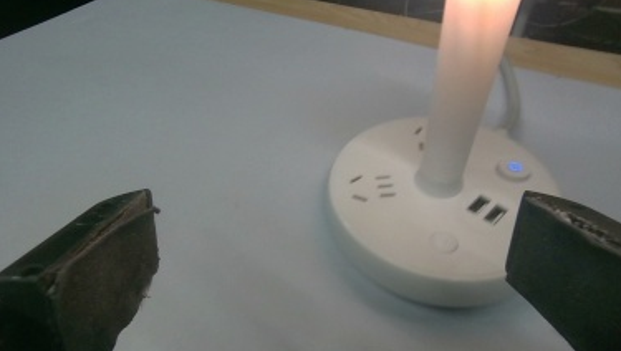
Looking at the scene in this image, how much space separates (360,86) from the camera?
0.313 meters

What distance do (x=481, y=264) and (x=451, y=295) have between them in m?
0.019

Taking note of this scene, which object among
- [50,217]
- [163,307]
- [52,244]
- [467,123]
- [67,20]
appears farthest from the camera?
[67,20]

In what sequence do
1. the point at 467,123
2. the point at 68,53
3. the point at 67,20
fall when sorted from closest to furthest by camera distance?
the point at 467,123 < the point at 68,53 < the point at 67,20

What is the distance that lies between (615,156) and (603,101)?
0.063 meters

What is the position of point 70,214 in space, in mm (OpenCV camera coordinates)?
(-161, 26, 232)

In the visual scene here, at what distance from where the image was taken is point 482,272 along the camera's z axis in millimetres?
154

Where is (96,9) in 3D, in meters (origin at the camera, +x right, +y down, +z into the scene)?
(-0.305, -0.238, 0.502)

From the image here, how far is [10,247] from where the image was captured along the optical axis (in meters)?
0.216

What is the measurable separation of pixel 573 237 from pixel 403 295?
0.351 feet

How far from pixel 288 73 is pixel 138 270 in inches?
11.30

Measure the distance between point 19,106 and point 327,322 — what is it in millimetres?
358

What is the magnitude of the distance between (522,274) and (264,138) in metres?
0.213

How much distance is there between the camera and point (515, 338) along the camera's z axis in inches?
6.37

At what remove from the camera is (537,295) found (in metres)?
0.081

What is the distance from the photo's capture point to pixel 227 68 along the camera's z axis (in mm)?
354

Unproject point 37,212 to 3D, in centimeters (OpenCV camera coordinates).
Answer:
(-18.7, 2.5, 23.5)

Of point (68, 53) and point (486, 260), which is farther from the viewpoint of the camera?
point (68, 53)

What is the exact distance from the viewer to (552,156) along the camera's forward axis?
240mm

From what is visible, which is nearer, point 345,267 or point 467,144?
point 467,144

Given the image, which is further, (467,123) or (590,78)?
(590,78)

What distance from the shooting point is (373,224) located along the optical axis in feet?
0.576

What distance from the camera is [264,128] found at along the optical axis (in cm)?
28.2
